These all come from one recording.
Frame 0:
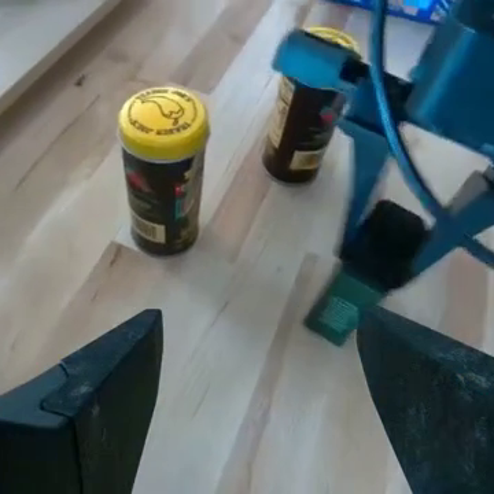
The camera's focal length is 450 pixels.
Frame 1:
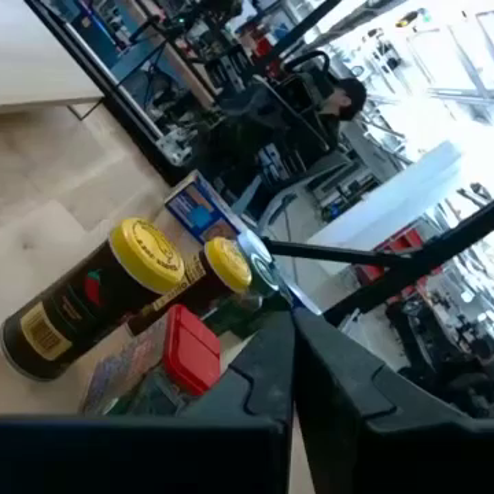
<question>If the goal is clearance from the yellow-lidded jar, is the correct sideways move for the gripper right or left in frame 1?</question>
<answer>right</answer>
